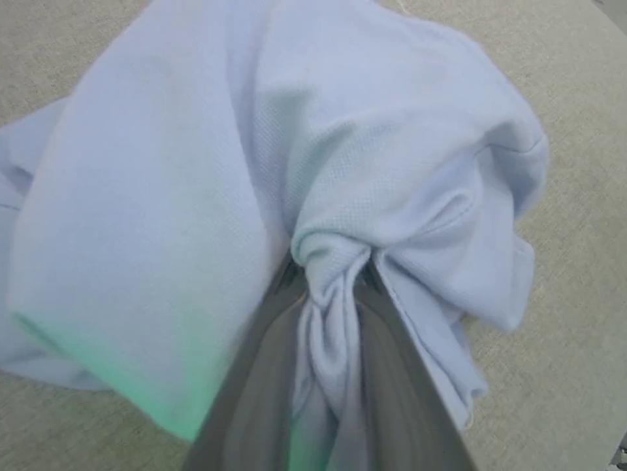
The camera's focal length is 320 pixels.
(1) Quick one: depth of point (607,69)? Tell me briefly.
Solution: About 268 millimetres.
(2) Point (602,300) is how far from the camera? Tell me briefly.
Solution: 185 millimetres from the camera.
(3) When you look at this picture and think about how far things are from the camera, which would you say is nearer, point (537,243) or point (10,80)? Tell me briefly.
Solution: Closer: point (10,80)
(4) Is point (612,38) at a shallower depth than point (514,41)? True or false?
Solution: false
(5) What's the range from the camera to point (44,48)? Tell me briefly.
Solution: Around 151 millimetres.
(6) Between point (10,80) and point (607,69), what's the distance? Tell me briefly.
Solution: The distance is about 436 millimetres.
